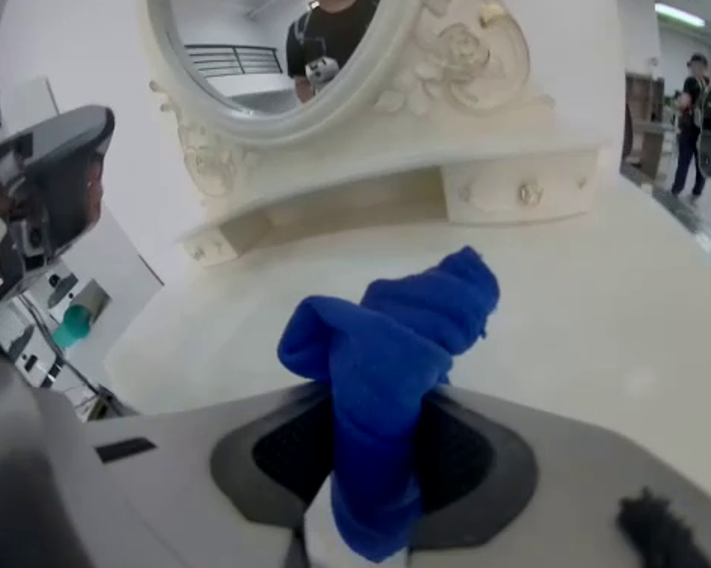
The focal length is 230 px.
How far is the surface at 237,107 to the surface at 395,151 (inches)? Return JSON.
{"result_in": 12.5}

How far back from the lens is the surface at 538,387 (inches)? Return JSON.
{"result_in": 4.2}

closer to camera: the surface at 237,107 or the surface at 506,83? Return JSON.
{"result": "surface at 506,83"}

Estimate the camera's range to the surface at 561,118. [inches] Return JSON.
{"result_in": 7.3}

